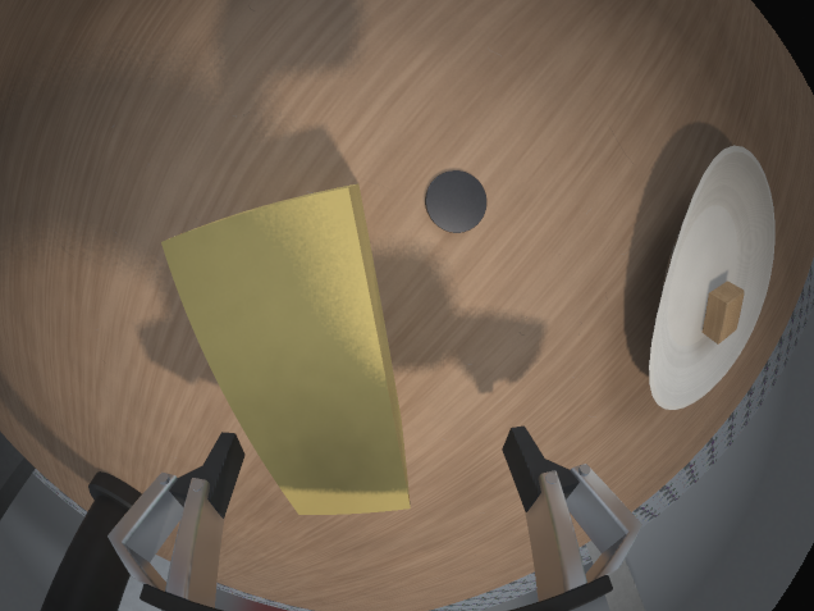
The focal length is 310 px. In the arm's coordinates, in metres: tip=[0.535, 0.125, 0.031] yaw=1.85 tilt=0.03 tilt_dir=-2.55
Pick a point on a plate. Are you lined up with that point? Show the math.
Plate: at (699, 277)
Where the gripper would land: (373, 402)
Error right in the image ~ 0.187 m
Error up in the image ~ 0.067 m
Image right, in the arm's axes = (cos(yaw), sin(yaw)) = (cos(1.85), sin(1.85)) = (-0.276, 0.961)
Image up, in the arm's axes = (-sin(yaw), cos(yaw)) = (-0.961, -0.276)
Move = error right * image right + error up * image up = 0.187 * (-0.276, 0.961) + 0.067 * (-0.961, -0.276) = (-0.116, 0.161) m
Target = tip + move = (0.535, 0.125) + (-0.116, 0.161) = (0.419, 0.286) m
Length of the move = sqrt((-0.116)**2 + 0.161**2) = 0.198 m
Lined up (within 0.02 m)? 0.198 >= 0.02, so no
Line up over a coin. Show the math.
Coin: at (456, 201)
Where the gripper would land: (373, 402)
Error right in the image ~ 0.030 m
Error up in the image ~ 0.087 m
Image right, in the arm's axes = (cos(yaw), sin(yaw)) = (cos(1.85), sin(1.85)) = (-0.276, 0.961)
Image up, in the arm's axes = (-sin(yaw), cos(yaw)) = (-0.961, -0.276)
Move = error right * image right + error up * image up = 0.030 * (-0.276, 0.961) + 0.087 * (-0.961, -0.276) = (-0.092, 0.005) m
Target = tip + move = (0.535, 0.125) + (-0.092, 0.005) = (0.443, 0.130) m
Length of the move = sqrt((-0.092)**2 + 0.005**2) = 0.092 m
Lined up already (within 0.02 m)? 0.092 >= 0.02, so no
